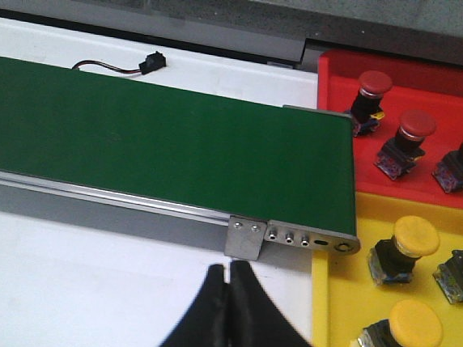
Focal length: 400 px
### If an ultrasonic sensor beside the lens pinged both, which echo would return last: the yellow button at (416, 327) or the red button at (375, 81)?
the red button

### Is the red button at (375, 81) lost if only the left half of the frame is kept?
yes

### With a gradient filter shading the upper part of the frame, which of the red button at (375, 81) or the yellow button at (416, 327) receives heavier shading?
the red button

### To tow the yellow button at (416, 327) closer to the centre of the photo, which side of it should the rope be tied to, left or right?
left

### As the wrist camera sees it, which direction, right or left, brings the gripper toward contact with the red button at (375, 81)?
right

